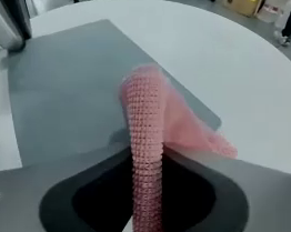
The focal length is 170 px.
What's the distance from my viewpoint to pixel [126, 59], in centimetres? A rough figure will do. Pixel [126, 59] sits about 19 cm away.
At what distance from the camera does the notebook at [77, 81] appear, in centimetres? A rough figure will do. The camera is 16 cm from the notebook at [77, 81].
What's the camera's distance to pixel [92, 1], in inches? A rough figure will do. Approximately 11 in.
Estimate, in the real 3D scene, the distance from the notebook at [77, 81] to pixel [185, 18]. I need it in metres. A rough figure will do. About 0.25 m.
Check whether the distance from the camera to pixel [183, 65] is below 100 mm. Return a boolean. False
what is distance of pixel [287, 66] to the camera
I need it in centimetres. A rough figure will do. Maybe 24 cm.
